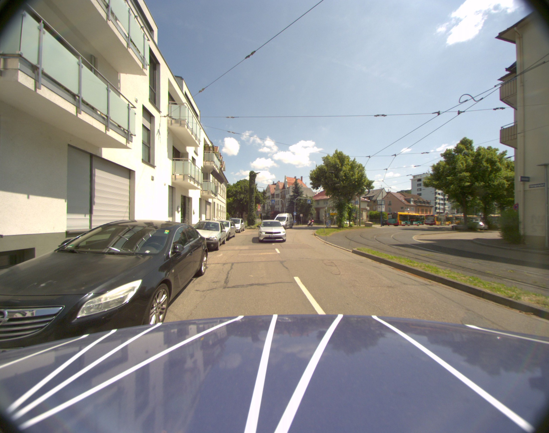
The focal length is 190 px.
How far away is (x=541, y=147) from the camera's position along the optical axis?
10.9 metres

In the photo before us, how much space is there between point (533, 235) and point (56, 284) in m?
19.6

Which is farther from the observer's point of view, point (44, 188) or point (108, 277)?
point (44, 188)

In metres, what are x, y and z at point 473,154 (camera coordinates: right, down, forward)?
(29.20, -9.49, 28.44)

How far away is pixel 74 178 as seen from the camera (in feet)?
18.3

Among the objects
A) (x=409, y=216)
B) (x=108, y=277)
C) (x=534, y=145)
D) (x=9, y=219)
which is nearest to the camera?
(x=108, y=277)

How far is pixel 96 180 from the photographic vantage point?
6.38m

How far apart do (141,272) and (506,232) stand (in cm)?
1917

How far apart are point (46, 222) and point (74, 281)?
4.01 meters

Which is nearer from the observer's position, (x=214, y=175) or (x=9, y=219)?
(x=9, y=219)

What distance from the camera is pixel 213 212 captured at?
2264cm

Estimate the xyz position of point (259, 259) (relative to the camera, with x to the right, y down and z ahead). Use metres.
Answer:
(-0.67, 1.66, 7.85)

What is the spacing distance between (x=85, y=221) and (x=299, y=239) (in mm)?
12722

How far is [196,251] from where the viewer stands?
4662mm

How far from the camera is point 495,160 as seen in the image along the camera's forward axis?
26.2 m

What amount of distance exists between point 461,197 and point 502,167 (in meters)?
6.00

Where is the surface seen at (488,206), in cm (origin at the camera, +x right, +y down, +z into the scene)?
(3802, -218, 3449)

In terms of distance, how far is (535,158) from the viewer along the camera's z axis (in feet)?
36.5

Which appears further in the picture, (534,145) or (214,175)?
(214,175)

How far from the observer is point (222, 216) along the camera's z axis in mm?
31224

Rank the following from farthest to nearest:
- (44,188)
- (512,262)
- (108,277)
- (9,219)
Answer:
(512,262)
(44,188)
(9,219)
(108,277)

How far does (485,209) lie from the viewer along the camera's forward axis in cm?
3478

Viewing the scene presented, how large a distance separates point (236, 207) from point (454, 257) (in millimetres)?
51862
